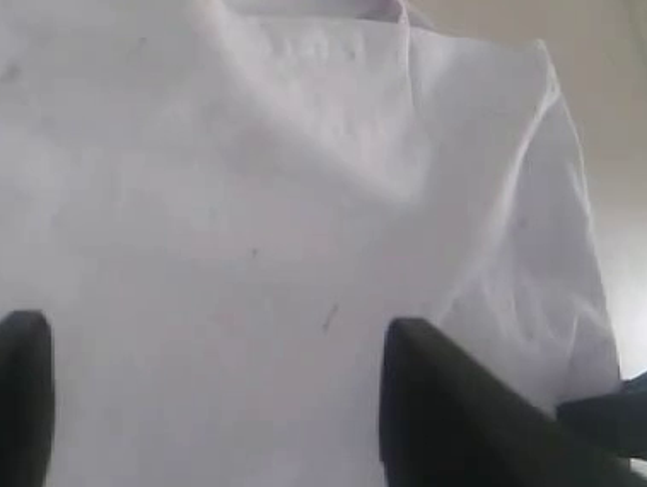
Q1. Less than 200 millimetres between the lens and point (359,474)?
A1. No.

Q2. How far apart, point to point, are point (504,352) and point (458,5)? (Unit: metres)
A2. 0.205 metres.

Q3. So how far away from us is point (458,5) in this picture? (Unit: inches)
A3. 19.8 inches.

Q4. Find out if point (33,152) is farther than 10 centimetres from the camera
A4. Yes.

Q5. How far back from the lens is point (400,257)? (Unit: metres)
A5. 0.411 metres.

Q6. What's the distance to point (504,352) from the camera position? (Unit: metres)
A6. 0.444 metres.

